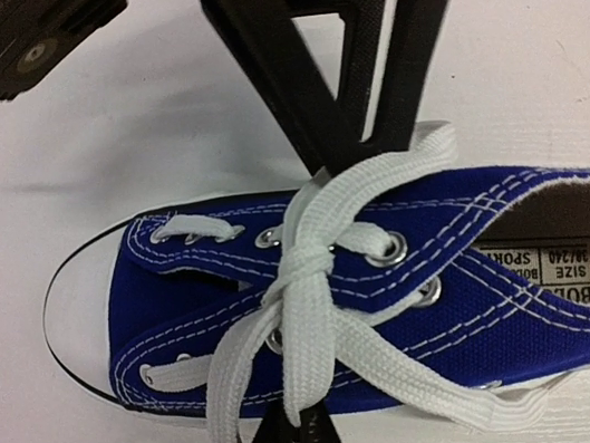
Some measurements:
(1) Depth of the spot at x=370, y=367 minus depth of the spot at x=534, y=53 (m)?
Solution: -0.077
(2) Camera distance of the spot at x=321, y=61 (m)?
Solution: 0.184
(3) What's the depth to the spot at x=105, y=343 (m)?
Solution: 0.116
